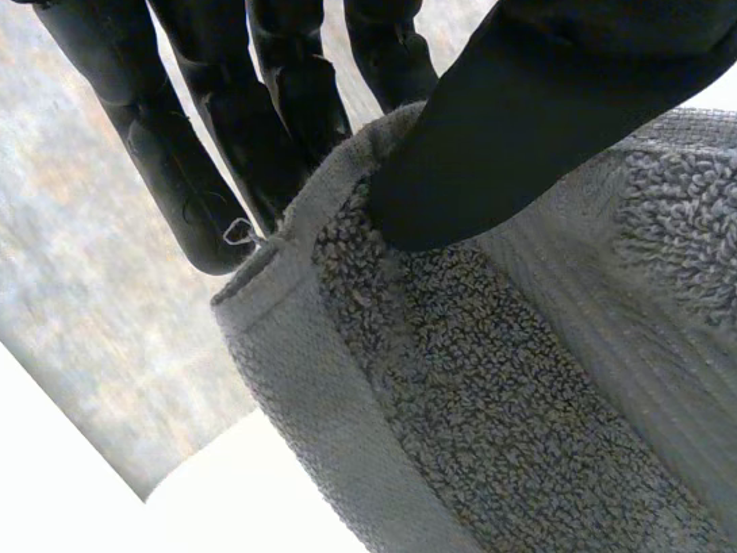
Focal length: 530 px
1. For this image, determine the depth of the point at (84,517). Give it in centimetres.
59.1
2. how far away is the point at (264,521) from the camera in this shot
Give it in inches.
21.0
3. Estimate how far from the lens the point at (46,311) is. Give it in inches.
26.7
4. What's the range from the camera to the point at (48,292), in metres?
0.676
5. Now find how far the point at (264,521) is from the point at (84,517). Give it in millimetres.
223
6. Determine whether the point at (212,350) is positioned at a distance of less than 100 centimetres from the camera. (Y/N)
Y.
